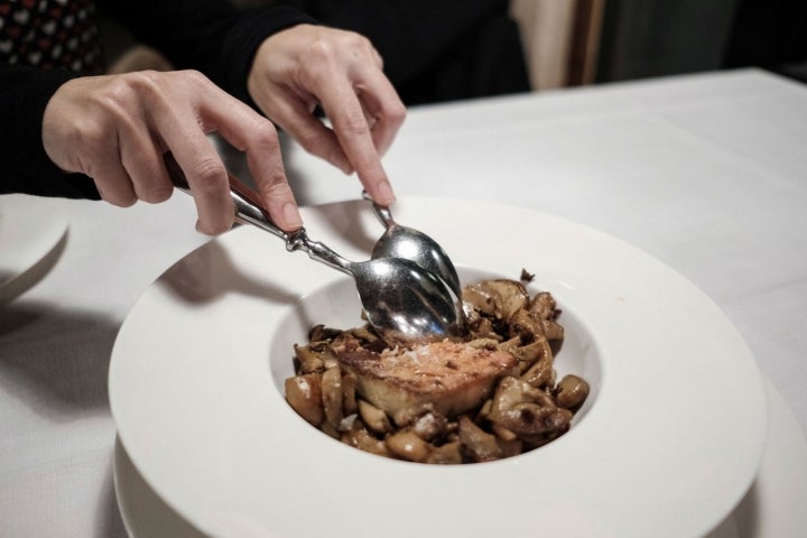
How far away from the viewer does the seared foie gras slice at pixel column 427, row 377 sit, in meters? It's roughly 0.405 m from the lens.
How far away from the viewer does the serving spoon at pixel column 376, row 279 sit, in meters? It's roughly 0.453 m from the lens.
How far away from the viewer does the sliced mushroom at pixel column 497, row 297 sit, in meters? It's roughly 0.467 m from the lens.
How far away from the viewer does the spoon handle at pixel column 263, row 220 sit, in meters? It's roughly 0.451 m from the lens.
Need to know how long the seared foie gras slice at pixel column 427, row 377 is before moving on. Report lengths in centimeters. 6.5 cm.
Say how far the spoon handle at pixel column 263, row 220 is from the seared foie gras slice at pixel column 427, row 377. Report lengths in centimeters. Straight line: 10.4 cm.
